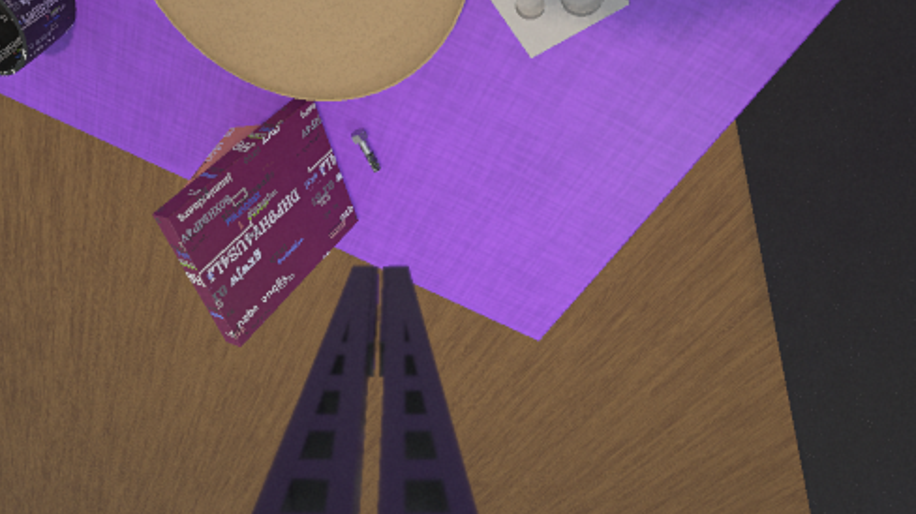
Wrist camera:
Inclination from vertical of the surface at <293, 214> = 19 degrees
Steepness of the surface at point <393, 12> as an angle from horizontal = 0 degrees
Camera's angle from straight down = 44 degrees
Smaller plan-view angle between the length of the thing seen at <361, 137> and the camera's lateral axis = 68 degrees
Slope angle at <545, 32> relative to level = 0 degrees
